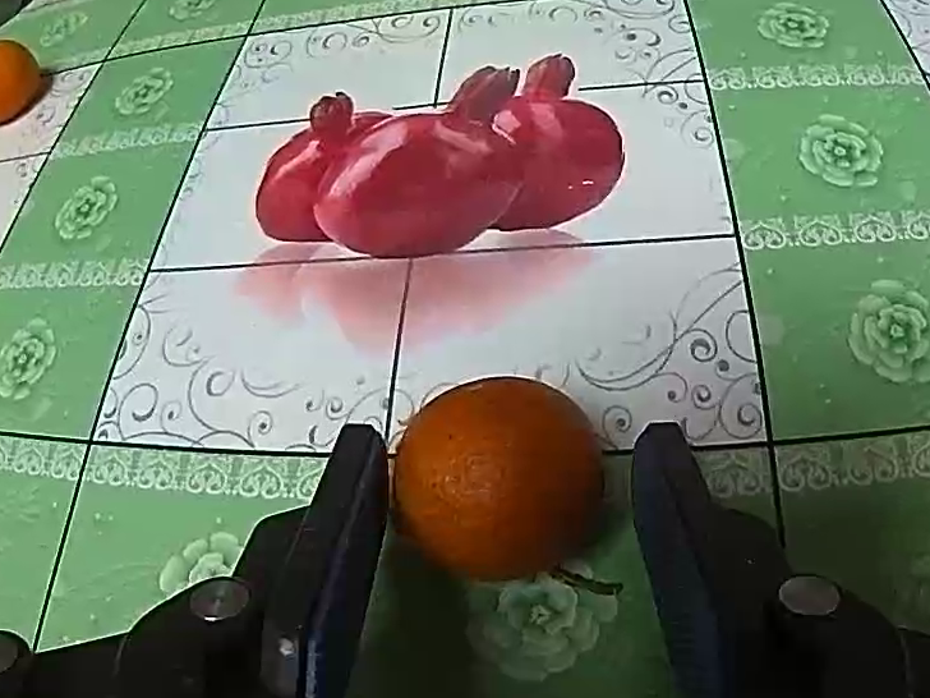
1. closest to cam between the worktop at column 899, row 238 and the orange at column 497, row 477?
the orange
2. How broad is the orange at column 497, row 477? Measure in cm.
3.0 cm
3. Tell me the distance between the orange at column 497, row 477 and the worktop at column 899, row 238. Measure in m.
0.100 m
